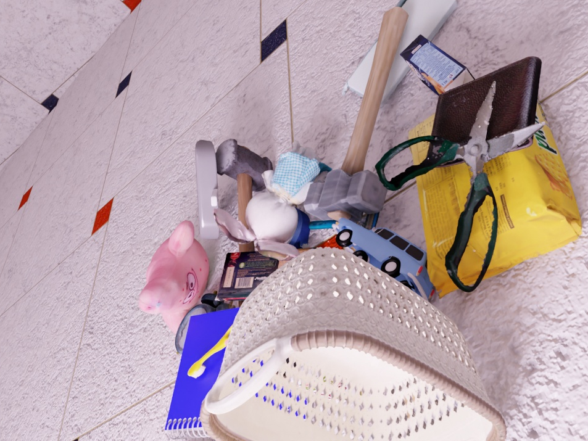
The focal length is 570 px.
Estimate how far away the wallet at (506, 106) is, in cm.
58.2
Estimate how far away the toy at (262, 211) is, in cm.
81.5
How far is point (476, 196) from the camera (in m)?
0.543
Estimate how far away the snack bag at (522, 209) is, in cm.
61.1
